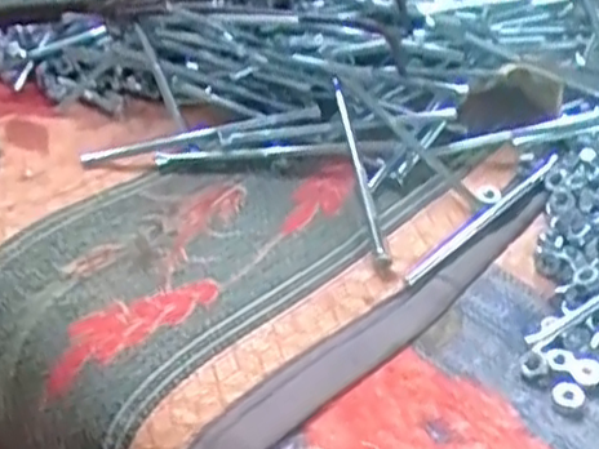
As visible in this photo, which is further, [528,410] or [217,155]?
[217,155]

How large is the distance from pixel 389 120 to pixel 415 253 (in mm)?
104

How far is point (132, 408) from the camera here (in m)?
0.370

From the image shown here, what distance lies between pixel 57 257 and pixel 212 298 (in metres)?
0.086

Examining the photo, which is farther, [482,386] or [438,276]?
[438,276]

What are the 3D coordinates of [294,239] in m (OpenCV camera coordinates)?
(-0.002, 0.008, 0.461)

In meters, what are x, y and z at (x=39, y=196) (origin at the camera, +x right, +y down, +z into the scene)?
(-0.144, -0.015, 0.470)

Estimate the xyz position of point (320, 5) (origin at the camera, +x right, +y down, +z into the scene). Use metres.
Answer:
(0.014, -0.144, 0.548)

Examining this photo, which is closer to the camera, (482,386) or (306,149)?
(482,386)

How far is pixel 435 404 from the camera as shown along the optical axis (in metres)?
0.380

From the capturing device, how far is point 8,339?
41.3 centimetres

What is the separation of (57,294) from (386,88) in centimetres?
24.6

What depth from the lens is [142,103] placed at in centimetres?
57.0

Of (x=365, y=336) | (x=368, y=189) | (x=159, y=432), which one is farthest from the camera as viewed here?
(x=368, y=189)

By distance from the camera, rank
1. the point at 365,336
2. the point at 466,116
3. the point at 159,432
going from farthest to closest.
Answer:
the point at 466,116 → the point at 365,336 → the point at 159,432

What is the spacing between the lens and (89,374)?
1.264 ft

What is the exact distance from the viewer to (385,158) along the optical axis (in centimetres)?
49.8

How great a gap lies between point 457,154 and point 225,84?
0.500ft

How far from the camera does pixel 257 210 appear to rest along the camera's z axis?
477 millimetres

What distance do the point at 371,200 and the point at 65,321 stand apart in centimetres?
17.9

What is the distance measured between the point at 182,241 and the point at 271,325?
0.248 feet

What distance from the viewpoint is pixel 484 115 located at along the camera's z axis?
1.779ft

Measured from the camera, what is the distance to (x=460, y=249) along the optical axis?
1.497 feet
